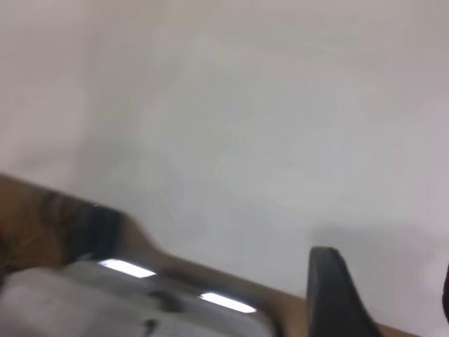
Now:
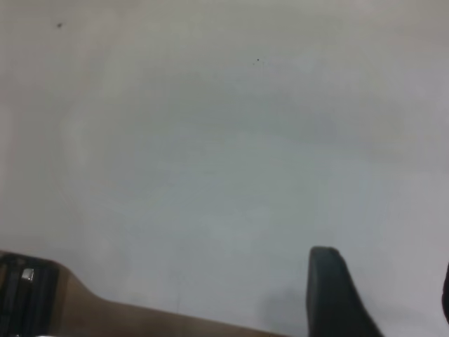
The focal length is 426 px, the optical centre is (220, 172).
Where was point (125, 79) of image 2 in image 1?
[192, 32]
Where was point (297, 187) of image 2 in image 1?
[364, 161]
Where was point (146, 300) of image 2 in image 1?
[200, 260]
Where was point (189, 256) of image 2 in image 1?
[245, 222]
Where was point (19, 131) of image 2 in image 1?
[86, 83]
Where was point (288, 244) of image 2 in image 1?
[348, 220]
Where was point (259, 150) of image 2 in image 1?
[327, 118]
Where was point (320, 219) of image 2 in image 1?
[386, 197]
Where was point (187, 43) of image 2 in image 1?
out of view
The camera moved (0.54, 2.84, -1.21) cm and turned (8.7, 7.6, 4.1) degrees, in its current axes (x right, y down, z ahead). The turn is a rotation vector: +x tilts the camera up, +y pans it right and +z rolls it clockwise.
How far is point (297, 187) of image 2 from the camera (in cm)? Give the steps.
Same point in image 1: (364, 161)
Lens distortion: small
Corrected for the turn = (364, 161) rotated by (-8.7, -7.6, -4.1) degrees = (305, 217)
Shift in y = 217 − 187 = 30 px
Pixels from centre = 217 − 172 = 45 px
Depth = (focal length × move down − pixels from centre × move ahead) ÷ shift = (426 × 2.84 − 45 × (-1.21)) ÷ 30 = (1209.84 − (-54.45)) ÷ 30 = 1264.29 ÷ 30 = 42.1 cm
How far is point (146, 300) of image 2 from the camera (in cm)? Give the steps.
Same point in image 1: (200, 260)
Lens distortion: small
Corrected for the turn = (200, 260) rotated by (-8.7, -7.6, -4.1) degrees = (150, 335)
Shift in y = 335 − 300 = 35 px
Pixels from centre = 335 − 172 = 163 px
Depth = (focal length × move down − pixels from centre × move ahead) ÷ shift = (426 × 2.84 − 163 × (-1.21)) ÷ 35 = (1209.84 − (-197.23)) ÷ 35 = 1407.07 ÷ 35 = 40.2 cm
